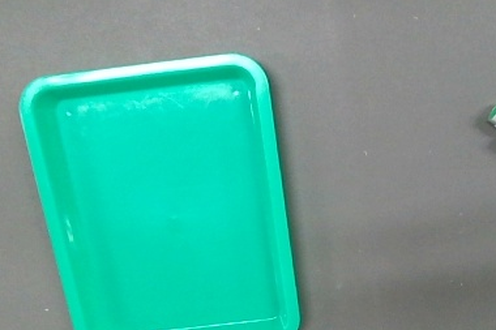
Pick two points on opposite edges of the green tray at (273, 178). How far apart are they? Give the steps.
Physical size ≈ 26.4 cm
Edge pixels: (47, 226), (283, 196)
Size in the image = sqrt((283 - 47)^2 + (226 - 196)^2) = 238 px
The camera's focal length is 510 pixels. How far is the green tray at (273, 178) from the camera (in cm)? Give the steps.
Depth = focal length * physical size / size in the image = 510 * 26.4 / 238 = 56.6 cm
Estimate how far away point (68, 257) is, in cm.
56.8
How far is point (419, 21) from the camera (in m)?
0.54
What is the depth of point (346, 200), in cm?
58.4
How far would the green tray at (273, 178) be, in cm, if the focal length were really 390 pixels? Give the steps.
Depth = focal length * physical size / size in the image = 390 * 26.4 / 238 = 43.3 cm
